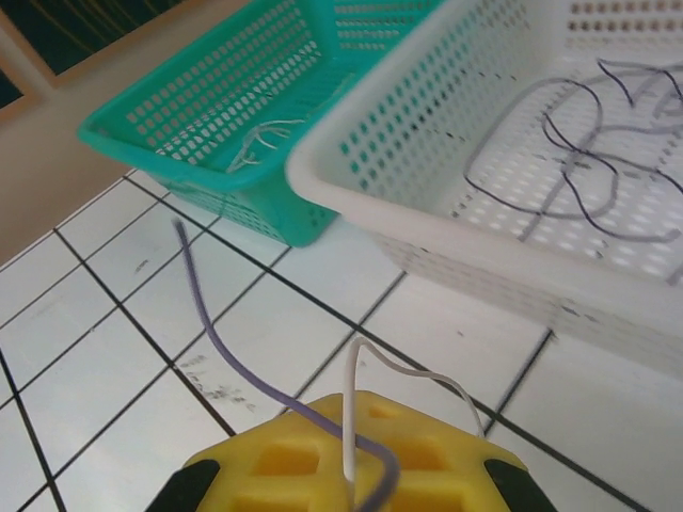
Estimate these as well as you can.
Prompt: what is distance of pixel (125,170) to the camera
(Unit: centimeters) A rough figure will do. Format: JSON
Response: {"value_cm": 54}

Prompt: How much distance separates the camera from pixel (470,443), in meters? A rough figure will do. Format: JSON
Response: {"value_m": 0.07}

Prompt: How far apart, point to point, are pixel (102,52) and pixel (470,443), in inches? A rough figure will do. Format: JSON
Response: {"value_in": 25}

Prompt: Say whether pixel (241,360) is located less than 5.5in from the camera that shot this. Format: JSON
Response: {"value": false}

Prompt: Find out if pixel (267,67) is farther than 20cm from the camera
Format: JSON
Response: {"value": true}

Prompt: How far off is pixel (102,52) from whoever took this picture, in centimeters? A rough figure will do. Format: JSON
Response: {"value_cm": 53}

